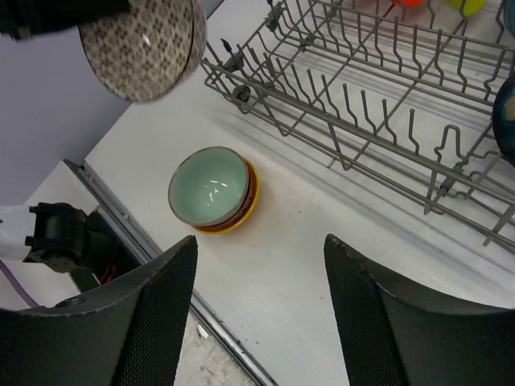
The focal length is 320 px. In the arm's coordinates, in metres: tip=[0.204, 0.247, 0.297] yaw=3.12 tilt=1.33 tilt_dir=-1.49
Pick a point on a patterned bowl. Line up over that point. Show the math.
Patterned bowl: at (142, 50)
Spot straight below the gripper: (349, 302)
Error right in the picture ≈ -0.123 m
Error up in the picture ≈ 0.193 m
Picture right, in the arm's axes = (cos(yaw), sin(yaw)) = (cos(3.12), sin(3.12)) = (-1.000, 0.022)
Picture up, in the arm's axes = (-sin(yaw), cos(yaw)) = (-0.022, -1.000)
Move = error right × picture right + error up × picture up = -0.123 × (-1.000, 0.022) + 0.193 × (-0.022, -1.000) = (0.119, -0.196) m
New position = tip + move = (0.204, 0.247) + (0.119, -0.196) = (0.323, 0.051) m
Distance to move = √(0.119² + (-0.196)²) = 0.229 m
Already lined up (within 0.02 m)? 0.229 ≥ 0.02, so no
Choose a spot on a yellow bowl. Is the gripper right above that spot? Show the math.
Yellow bowl: at (244, 219)
Spot straight below the gripper: (349, 302)
Error right in the picture ≈ -0.123 m
Error up in the picture ≈ 0.108 m
Picture right, in the arm's axes = (cos(yaw), sin(yaw)) = (cos(3.12), sin(3.12)) = (-1.000, 0.022)
Picture up, in the arm's axes = (-sin(yaw), cos(yaw)) = (-0.022, -1.000)
Move = error right × picture right + error up × picture up = -0.123 × (-1.000, 0.022) + 0.108 × (-0.022, -1.000) = (0.121, -0.111) m
New position = tip + move = (0.204, 0.247) + (0.121, -0.111) = (0.325, 0.136) m
Distance to move = √(0.121² + (-0.111)²) = 0.164 m
Lined up (within 0.02 m)? 0.164 ≥ 0.02, so no
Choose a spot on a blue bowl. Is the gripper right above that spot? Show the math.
Blue bowl: at (208, 188)
Spot straight below the gripper: (349, 302)
Error right in the picture ≈ -0.157 m
Error up in the picture ≈ 0.142 m
Picture right, in the arm's axes = (cos(yaw), sin(yaw)) = (cos(3.12), sin(3.12)) = (-1.000, 0.022)
Picture up, in the arm's axes = (-sin(yaw), cos(yaw)) = (-0.022, -1.000)
Move = error right × picture right + error up × picture up = -0.157 × (-1.000, 0.022) + 0.142 × (-0.022, -1.000) = (0.154, -0.145) m
New position = tip + move = (0.204, 0.247) + (0.154, -0.145) = (0.358, 0.102) m
Distance to move = √(0.154² + (-0.145)²) = 0.212 m
Lined up (within 0.02 m)? 0.212 ≥ 0.02, so no
